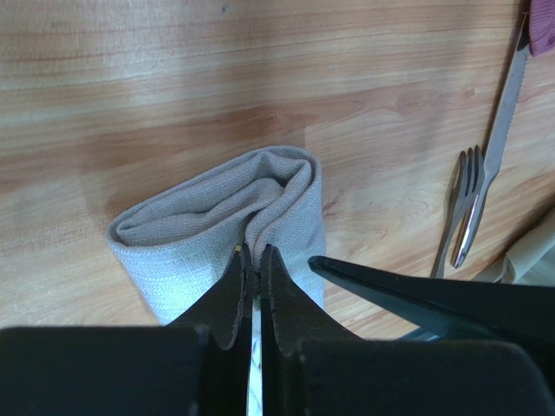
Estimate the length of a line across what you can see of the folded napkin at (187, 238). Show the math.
True size ≈ 8.9 cm
Edge pixels: (110, 247), (322, 223)
Size in the image = √((322 − 110)² + (247 − 223)²) = 213 px
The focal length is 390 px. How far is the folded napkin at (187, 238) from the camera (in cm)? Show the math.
Distance from the camera = focal length × true size / size in the image = 390 × 8.9 / 213 = 16.3 cm
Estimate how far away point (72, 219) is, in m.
0.151
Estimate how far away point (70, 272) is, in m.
0.164
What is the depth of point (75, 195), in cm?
14.6
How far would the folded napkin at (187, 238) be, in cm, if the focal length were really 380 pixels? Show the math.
Distance from the camera = focal length × true size / size in the image = 380 × 8.9 / 213 = 15.9 cm
